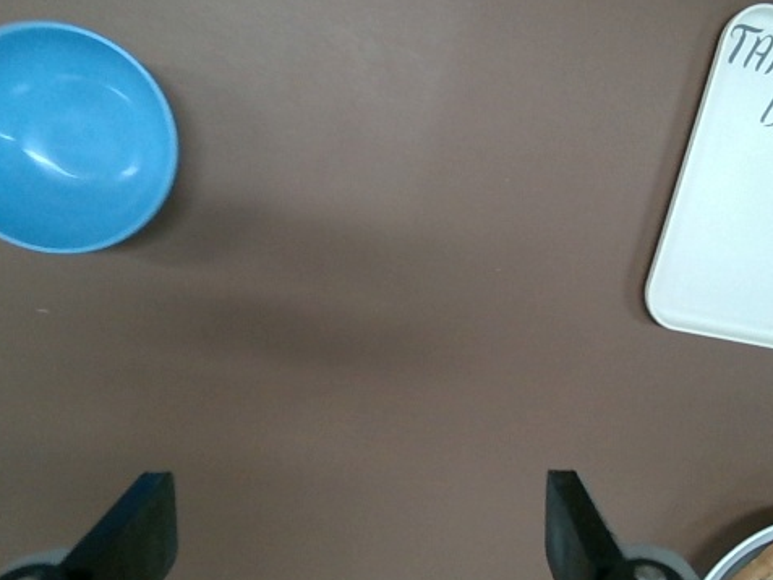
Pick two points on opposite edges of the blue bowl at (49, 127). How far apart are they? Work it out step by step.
True size ≈ 13.5 cm
Opposite edges: (51, 23), (51, 251)
Size in pixels = 251 − 23 = 228 px
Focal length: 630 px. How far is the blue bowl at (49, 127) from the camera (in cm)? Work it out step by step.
Distance = focal length × true size ÷ size in pixels = 630 × 13.5 ÷ 228 = 37.3 cm
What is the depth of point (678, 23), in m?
0.475
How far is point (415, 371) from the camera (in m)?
0.493
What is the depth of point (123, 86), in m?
0.390
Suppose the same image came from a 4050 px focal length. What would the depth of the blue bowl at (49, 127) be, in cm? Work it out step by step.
Distance = focal length × true size ÷ size in pixels = 4050 × 13.5 ÷ 228 = 239.8 cm
